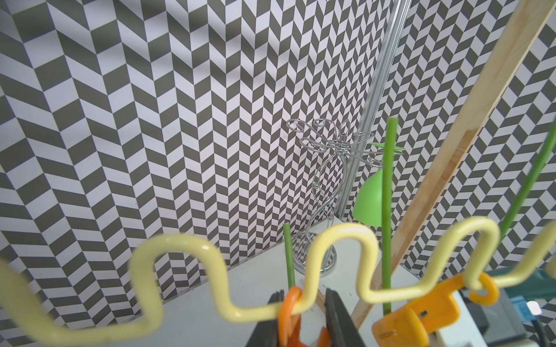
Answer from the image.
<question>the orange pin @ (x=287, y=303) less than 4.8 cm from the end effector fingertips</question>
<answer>Yes</answer>
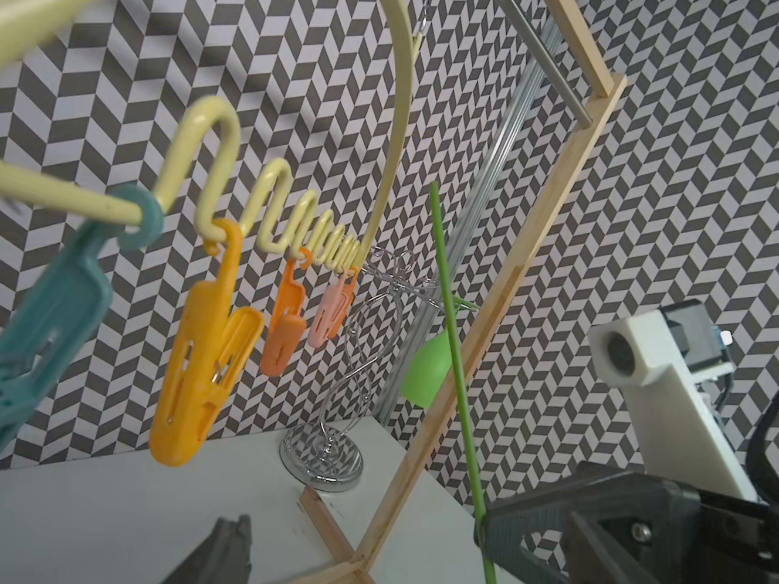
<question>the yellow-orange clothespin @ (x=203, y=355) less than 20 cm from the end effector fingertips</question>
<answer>Yes</answer>
